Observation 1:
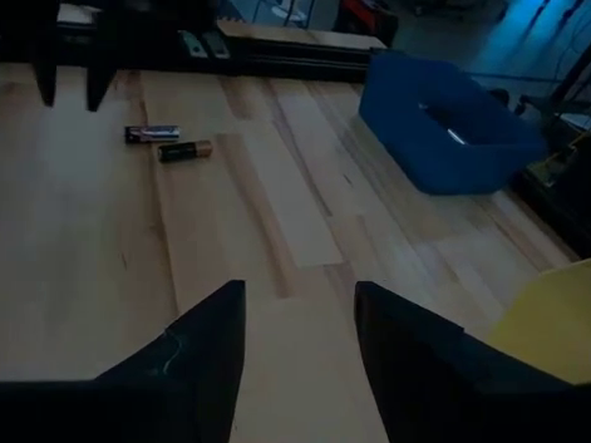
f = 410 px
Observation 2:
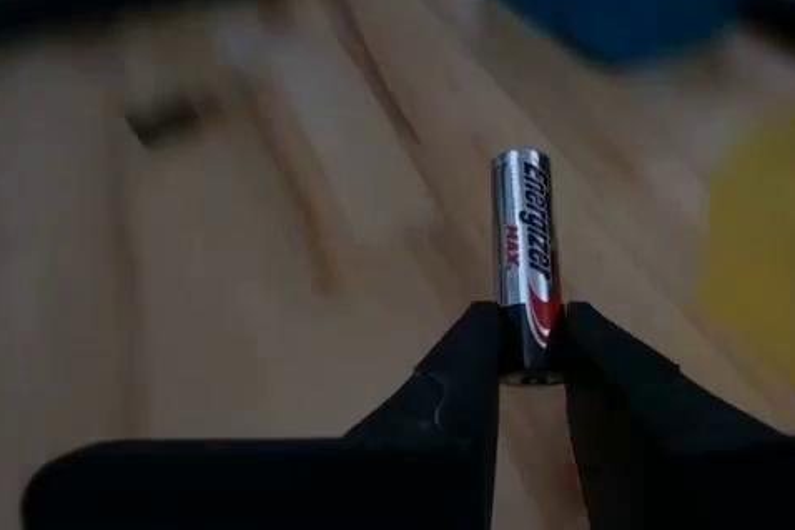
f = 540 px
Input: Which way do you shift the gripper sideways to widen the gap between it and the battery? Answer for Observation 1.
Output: Right
